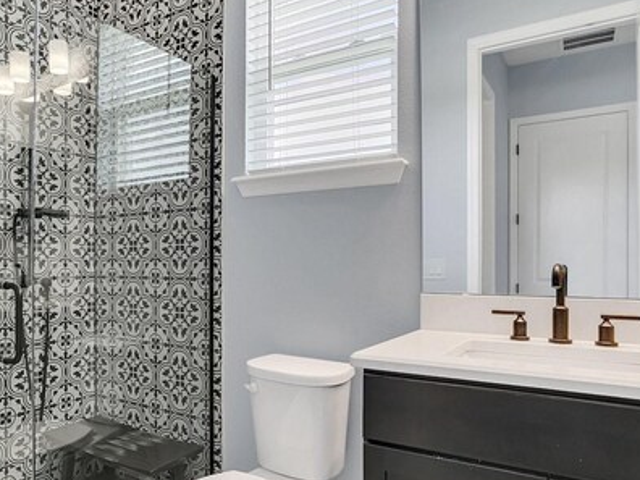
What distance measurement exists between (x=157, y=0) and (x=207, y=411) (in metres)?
1.90

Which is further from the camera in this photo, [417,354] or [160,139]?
[160,139]

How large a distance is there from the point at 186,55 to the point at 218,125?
37 cm

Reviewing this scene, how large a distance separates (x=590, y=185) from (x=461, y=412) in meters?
0.82

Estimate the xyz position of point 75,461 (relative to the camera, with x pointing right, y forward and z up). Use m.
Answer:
(-0.94, 1.75, -0.85)

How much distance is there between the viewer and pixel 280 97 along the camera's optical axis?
6.47 feet

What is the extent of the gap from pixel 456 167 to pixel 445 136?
0.36 ft

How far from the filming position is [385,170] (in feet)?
5.63

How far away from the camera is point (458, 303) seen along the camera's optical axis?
1629mm

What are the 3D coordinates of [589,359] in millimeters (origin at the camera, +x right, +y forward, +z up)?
(687, 1315, -313)

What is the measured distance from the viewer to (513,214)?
1.60 meters

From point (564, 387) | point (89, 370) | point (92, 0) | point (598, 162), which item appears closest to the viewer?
point (564, 387)

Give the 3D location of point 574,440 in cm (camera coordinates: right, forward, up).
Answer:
(51, 101, -40)

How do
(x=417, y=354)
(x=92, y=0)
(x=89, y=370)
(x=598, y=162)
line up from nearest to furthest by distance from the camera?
(x=417, y=354) < (x=598, y=162) < (x=89, y=370) < (x=92, y=0)

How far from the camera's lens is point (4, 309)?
1.70m

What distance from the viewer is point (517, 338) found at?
1468 mm

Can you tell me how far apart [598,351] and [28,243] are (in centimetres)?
189

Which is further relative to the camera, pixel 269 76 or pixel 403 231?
pixel 269 76

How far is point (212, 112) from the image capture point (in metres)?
2.12

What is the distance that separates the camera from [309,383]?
1.53 metres

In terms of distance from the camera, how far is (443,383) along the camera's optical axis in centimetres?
113

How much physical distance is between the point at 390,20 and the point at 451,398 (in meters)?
1.31
